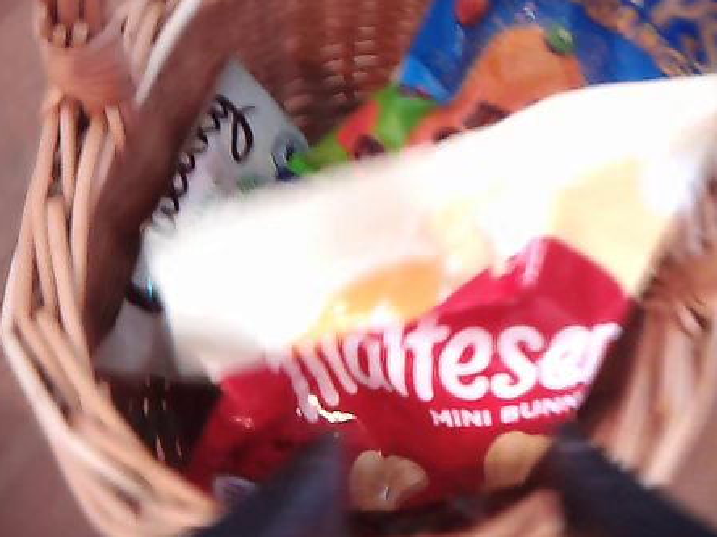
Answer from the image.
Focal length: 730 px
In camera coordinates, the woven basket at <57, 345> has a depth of 7.1 in.
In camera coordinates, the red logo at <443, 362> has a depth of 7.3 in.
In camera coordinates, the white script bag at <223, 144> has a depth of 9.0 in.
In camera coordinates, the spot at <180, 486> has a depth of 6.6 in.
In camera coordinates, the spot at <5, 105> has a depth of 13.0 in.
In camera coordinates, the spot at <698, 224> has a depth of 8.0 in.
